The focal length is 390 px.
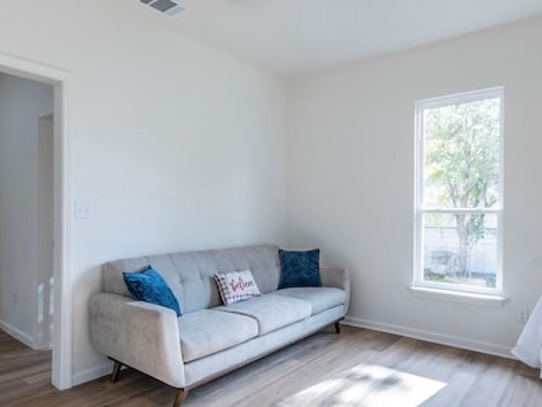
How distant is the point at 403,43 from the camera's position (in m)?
3.86

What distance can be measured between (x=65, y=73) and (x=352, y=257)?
128 inches

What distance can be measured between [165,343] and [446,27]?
3446 mm

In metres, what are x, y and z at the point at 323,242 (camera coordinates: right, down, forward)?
(0.62, 0.47, 4.60)

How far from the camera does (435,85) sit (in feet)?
12.7

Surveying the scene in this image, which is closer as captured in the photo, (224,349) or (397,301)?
(224,349)

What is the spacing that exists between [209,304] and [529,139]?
308cm

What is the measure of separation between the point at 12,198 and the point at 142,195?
1.69 metres

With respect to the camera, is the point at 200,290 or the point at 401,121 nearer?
the point at 200,290

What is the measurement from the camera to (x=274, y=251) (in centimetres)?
425

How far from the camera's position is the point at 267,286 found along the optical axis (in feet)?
13.0

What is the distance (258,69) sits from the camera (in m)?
4.56

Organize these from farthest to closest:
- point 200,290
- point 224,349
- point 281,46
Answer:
point 281,46 > point 200,290 > point 224,349

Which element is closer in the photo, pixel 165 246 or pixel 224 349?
pixel 224 349

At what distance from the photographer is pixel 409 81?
4.01m

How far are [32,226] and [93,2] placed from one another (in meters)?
2.03

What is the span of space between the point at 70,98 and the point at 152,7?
3.39 feet

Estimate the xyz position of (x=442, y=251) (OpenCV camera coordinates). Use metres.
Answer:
(1.69, 0.48, 3.86)

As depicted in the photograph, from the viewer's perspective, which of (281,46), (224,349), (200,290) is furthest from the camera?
(281,46)

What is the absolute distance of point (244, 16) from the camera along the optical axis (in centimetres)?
335

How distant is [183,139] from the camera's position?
12.0 ft

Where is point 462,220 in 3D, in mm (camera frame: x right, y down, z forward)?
(1823, 173, 3752)

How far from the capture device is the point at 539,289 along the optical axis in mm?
3293
